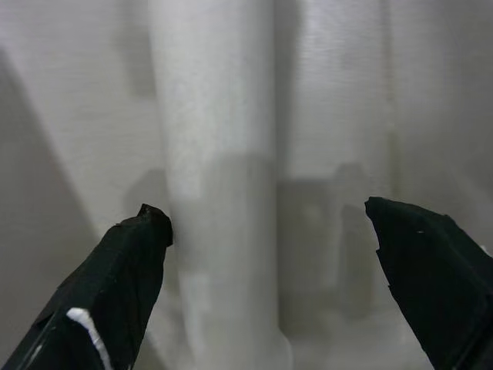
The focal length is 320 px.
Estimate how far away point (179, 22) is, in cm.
7.8
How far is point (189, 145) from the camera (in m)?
0.086
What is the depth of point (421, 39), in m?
0.108
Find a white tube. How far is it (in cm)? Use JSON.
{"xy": [212, 45], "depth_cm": 7.7}
